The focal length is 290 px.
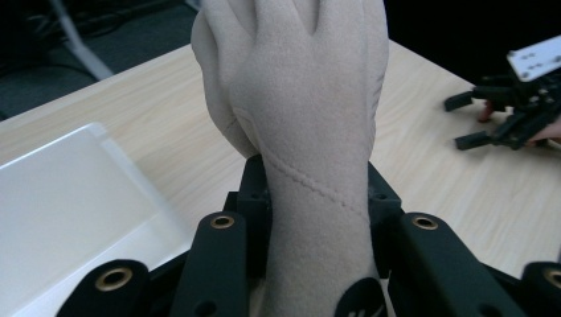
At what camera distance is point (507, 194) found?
1.264 ft

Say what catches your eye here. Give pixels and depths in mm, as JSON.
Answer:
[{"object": "box", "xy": [60, 198], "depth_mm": 234}, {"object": "glove", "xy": [311, 99], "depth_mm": 80}]

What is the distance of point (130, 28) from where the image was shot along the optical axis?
1.573 meters

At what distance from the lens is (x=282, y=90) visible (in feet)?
0.263

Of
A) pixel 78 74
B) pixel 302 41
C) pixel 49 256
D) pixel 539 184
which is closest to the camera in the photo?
pixel 302 41

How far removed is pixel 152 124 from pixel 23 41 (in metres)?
1.280

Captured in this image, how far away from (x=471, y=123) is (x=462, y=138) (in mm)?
80

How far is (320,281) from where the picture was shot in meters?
0.073

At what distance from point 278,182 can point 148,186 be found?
0.296 meters

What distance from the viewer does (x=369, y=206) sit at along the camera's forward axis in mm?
83

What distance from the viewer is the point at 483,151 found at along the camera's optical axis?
0.429m

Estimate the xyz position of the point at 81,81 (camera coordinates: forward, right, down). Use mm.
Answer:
(1274, -892, -348)

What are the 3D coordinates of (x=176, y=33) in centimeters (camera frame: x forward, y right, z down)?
(159.8, -58.2, -70.1)

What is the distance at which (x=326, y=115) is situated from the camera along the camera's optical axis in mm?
80

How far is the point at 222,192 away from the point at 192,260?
284mm

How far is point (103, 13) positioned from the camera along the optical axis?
1.514 metres

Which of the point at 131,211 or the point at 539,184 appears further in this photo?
the point at 539,184

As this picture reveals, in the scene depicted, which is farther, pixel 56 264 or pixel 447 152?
pixel 447 152
